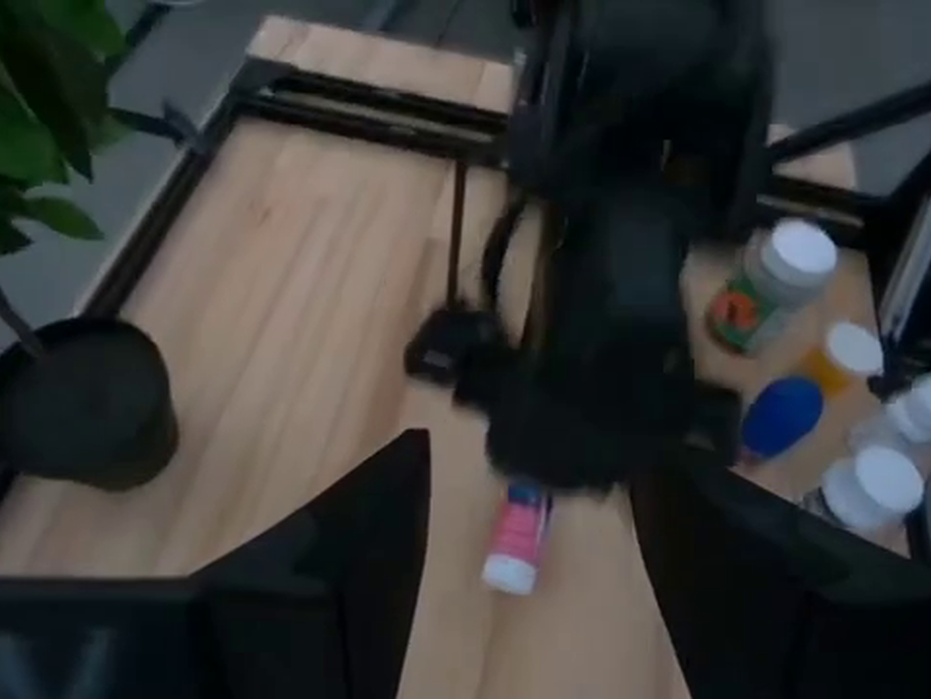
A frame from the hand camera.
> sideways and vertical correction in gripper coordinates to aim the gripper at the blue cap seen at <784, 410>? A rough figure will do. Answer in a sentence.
To center the blue cap seen at <784, 410> on the tool axis, the gripper moves 192 mm right and 122 mm down.
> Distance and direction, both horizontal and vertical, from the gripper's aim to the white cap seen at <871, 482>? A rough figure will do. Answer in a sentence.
The lateral and vertical move bringing the gripper in line with the white cap seen at <871, 482> is 243 mm right and 160 mm down.
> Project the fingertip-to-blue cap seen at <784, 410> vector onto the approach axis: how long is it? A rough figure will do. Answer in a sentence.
The along-axis distance from the fingertips to the blue cap seen at <784, 410> works out to 286 mm.
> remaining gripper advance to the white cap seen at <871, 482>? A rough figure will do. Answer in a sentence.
Along the tool axis, the white cap seen at <871, 482> sits beyond the tool tip by 257 mm.
